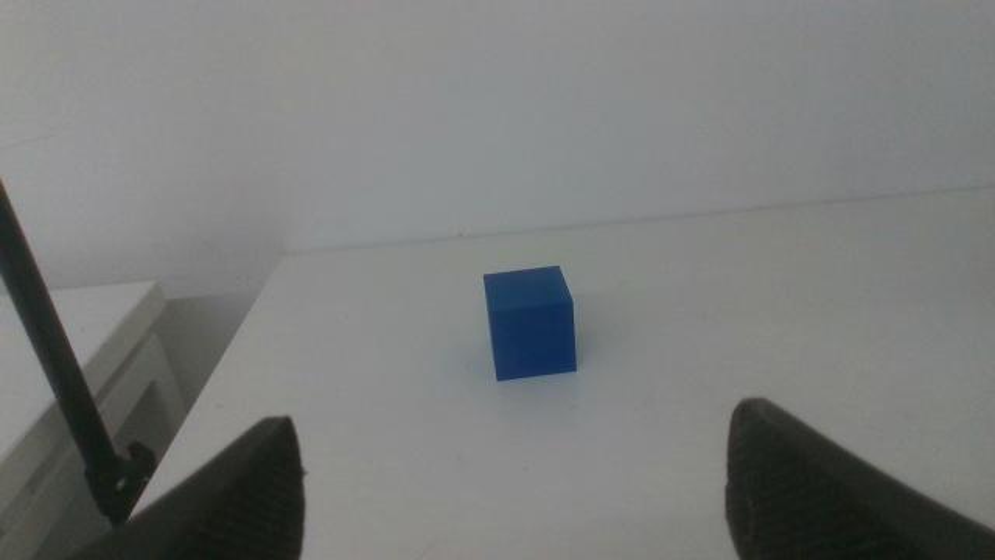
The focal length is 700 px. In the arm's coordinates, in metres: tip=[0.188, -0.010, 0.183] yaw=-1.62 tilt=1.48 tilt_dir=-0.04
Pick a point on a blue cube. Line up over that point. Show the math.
Blue cube: pixel (530, 322)
Where the gripper would land: below the image
Error right in the image ≈ 0.006 m
Error up in the image ≈ 0.270 m
Image right, in the arm's axes = (cos(yaw), sin(yaw)) = (cos(-1.62), sin(-1.62)) = (-0.049, -0.999)
Image up, in the arm's axes = (-sin(yaw), cos(yaw)) = (0.999, -0.049)
Move = error right * image right + error up * image up = 0.006 * (-0.049, -0.999) + 0.270 * (0.999, -0.049) = (0.269, -0.019) m
Goal = tip + move = (0.188, -0.010) + (0.269, -0.019) = (0.457, -0.029) m
Length of the move = sqrt(0.269^2 + (-0.019)^2) = 0.270 m
Lined up before moving (within 0.02 m)? 0.270 >= 0.02, so no
